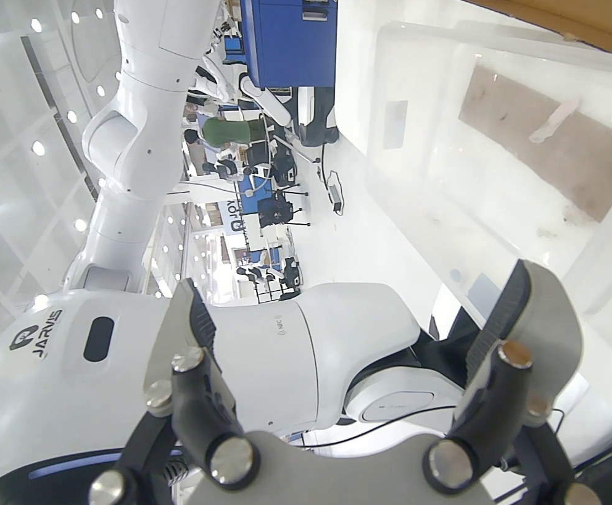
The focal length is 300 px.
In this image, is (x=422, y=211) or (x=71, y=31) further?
(x=71, y=31)

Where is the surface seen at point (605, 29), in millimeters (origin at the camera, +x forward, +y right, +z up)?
(178, 214, 162)

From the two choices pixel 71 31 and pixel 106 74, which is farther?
pixel 106 74

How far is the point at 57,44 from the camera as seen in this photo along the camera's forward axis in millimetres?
4421

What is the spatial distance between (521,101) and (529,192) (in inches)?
3.42

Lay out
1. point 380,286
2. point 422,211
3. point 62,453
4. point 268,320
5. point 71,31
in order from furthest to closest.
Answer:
point 71,31 > point 380,286 > point 268,320 > point 422,211 > point 62,453

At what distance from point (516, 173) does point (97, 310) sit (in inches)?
20.92

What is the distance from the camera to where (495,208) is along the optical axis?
309mm

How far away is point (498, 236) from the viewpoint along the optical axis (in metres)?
0.309

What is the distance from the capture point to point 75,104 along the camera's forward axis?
4.907 m

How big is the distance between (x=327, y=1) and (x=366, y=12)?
98.2cm

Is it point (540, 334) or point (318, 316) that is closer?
point (540, 334)

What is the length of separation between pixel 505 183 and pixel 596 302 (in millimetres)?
142

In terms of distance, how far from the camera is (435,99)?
375 millimetres

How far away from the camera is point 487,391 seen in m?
0.066

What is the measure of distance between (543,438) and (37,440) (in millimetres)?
412

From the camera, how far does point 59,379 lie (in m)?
0.317

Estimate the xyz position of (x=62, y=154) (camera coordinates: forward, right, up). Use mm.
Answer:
(4597, -3604, 1454)

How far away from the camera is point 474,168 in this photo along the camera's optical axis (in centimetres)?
32.8

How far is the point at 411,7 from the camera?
15.54 inches

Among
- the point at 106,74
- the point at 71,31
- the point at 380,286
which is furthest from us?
the point at 106,74

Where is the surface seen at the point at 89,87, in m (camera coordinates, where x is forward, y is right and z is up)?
(5.167, -3.622, 2.763)

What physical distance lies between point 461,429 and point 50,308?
1.603 feet
